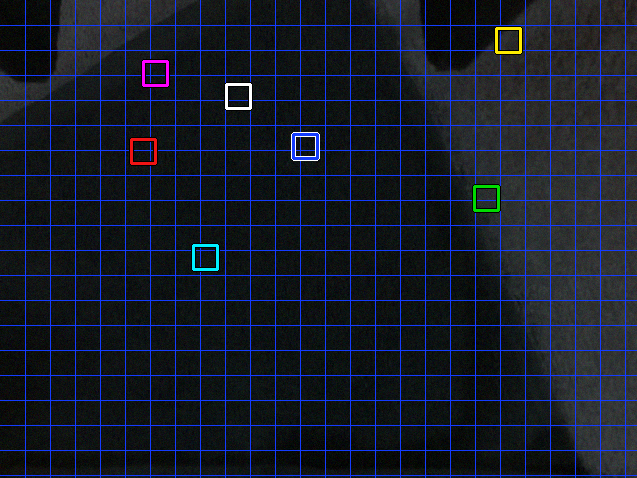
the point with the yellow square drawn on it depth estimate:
0.312 m
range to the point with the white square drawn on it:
0.336 m
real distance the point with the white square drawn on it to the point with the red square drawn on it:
0.049 m
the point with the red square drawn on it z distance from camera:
0.351 m
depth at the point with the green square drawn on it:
0.321 m
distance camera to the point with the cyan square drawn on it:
0.350 m
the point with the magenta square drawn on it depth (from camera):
0.346 m
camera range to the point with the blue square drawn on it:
0.332 m
